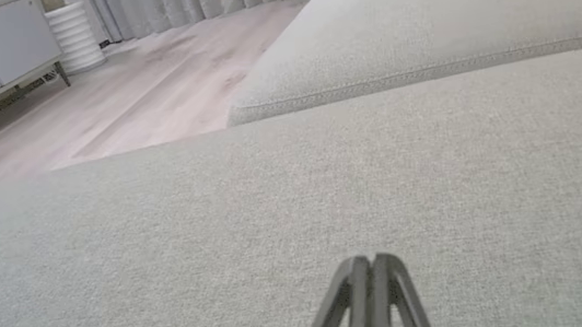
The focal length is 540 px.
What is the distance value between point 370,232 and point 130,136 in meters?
1.816

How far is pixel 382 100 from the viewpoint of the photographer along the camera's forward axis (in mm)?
439

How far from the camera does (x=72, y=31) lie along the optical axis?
3379 millimetres

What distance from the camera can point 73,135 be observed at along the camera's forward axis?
2.227 metres

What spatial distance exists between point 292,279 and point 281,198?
0.077m

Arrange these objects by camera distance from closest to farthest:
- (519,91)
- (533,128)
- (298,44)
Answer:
(533,128), (519,91), (298,44)

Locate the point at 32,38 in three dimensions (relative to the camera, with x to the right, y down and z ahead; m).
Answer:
(-1.282, -0.613, 2.976)

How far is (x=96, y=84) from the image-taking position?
9.814ft

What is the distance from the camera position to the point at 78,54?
3.416 metres

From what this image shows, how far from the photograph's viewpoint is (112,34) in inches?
164.93

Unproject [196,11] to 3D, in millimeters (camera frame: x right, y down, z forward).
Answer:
(-632, -1033, 3979)

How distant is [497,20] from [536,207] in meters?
0.451

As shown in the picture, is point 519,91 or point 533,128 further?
point 519,91

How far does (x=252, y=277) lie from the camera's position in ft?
0.858

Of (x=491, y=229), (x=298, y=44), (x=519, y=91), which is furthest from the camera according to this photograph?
(x=298, y=44)

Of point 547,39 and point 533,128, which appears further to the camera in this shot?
point 547,39

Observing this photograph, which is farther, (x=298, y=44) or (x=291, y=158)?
(x=298, y=44)

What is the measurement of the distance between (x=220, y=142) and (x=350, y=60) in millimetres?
274

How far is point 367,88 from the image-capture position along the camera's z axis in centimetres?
64.3

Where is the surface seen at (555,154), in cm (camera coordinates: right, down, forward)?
(13.8, -0.5, 27.0)

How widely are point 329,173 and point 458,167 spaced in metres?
0.079

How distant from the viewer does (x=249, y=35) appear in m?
2.945

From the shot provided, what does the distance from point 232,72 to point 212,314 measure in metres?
2.176
